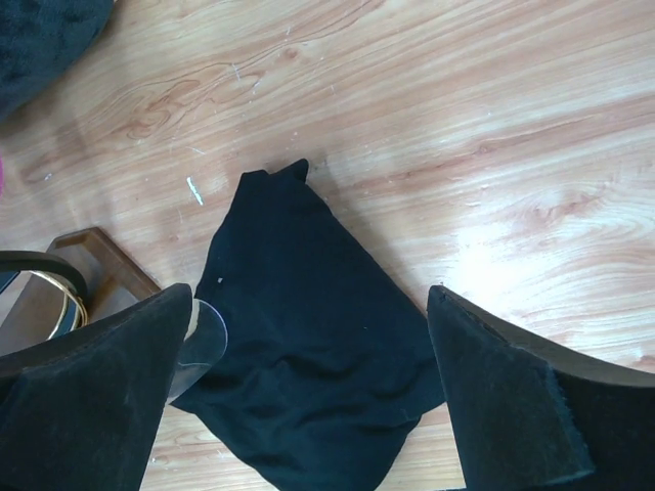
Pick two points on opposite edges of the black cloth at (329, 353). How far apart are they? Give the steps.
Physical size ≈ 20.0 cm
Endpoints: (207, 258), (417, 422)
Size in the image = √((417 - 207)² + (422 - 258)²) = 266 px
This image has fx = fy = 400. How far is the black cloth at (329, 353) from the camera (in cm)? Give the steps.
Distance from the camera = focal length × physical size / size in the image = 400 × 20.0 / 266 = 30.1 cm
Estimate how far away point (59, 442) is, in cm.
7.7
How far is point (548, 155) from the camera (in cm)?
26.8
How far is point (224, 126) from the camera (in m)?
0.322
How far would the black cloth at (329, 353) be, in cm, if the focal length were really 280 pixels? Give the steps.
Distance from the camera = focal length × physical size / size in the image = 280 × 20.0 / 266 = 21.1 cm
